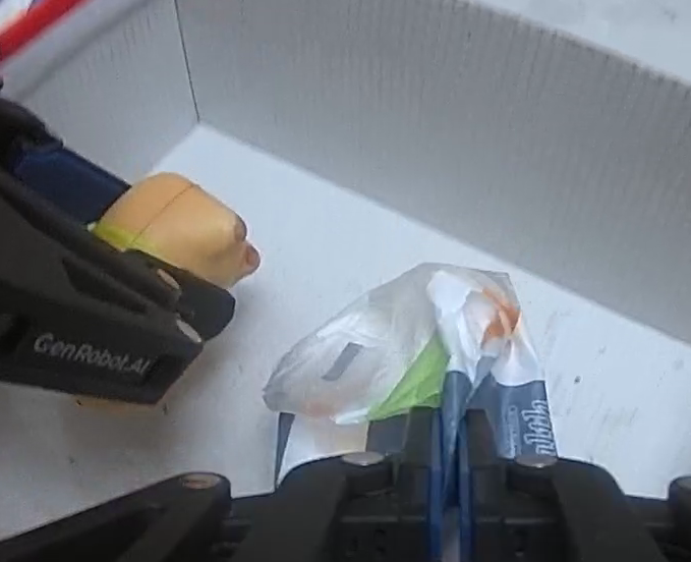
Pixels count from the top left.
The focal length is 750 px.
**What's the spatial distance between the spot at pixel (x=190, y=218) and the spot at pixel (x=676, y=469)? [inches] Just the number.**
7.1

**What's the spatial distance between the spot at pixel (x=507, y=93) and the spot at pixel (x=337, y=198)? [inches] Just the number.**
4.0

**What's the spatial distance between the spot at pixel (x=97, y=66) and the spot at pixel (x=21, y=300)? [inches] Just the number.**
7.3

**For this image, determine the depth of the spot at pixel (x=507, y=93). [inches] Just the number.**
9.3

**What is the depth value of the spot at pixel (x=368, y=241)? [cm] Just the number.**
30.4

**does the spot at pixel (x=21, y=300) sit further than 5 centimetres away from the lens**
Yes

